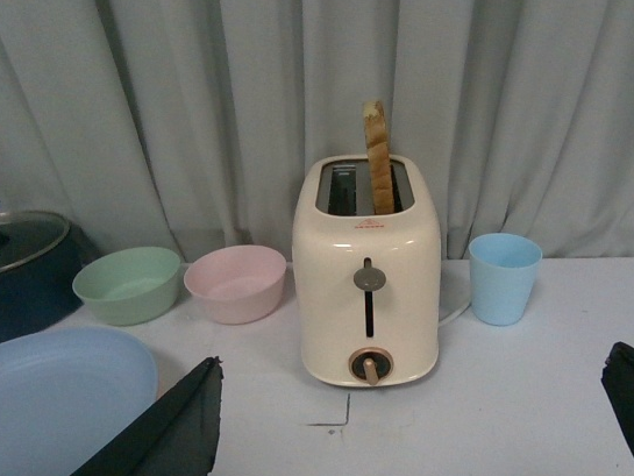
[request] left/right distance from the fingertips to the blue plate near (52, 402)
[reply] 28.5 centimeters left.
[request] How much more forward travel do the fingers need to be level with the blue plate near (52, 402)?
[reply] 21.8 centimeters.
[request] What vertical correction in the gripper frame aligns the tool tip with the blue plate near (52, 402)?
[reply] 25.5 centimeters down.
